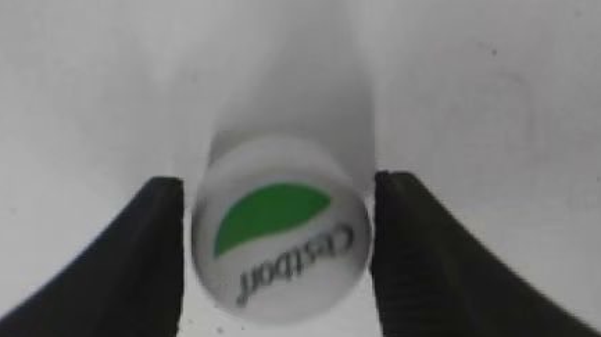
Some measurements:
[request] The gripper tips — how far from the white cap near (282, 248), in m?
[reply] 0.011 meters
